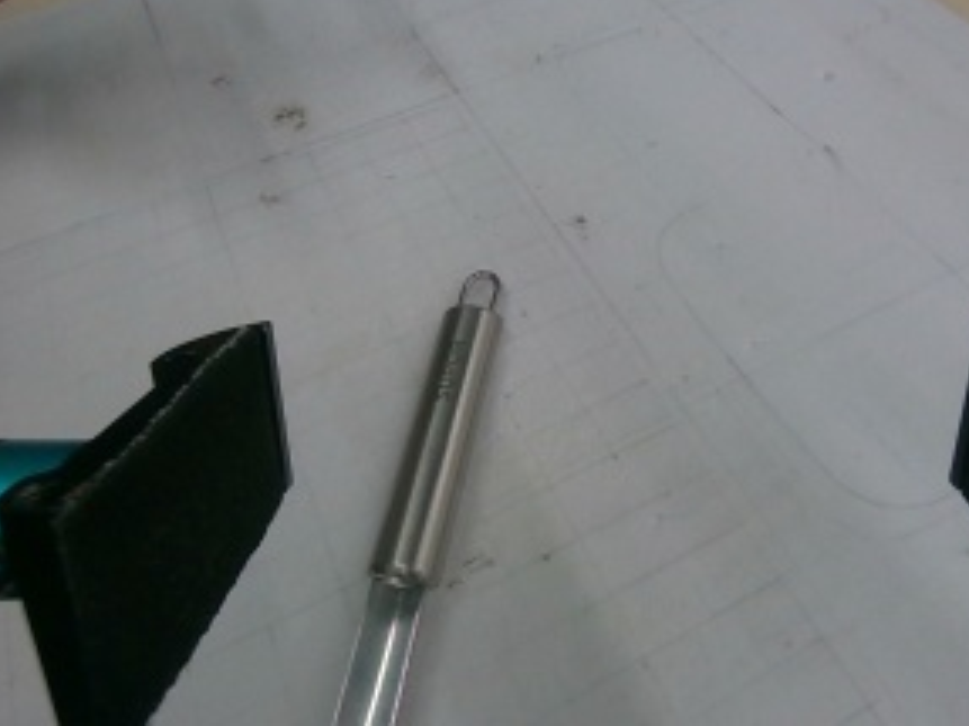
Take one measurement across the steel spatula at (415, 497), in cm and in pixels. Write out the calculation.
True span ≈ 1.7 cm
Opposite edges: (396, 493), (449, 506)
Span in the image = √((449 - 396)² + (506 - 493)²) = 55 px
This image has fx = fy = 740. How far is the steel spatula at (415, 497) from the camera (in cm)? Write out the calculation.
Depth = focal length × true span / span in the image = 740 × 1.7 / 55 = 22.9 cm
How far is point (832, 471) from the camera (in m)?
0.239
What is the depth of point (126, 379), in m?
0.272
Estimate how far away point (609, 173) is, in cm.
32.4
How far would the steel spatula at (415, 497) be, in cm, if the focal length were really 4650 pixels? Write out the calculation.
Depth = focal length × true span / span in the image = 4650 × 1.7 / 55 = 143.7 cm
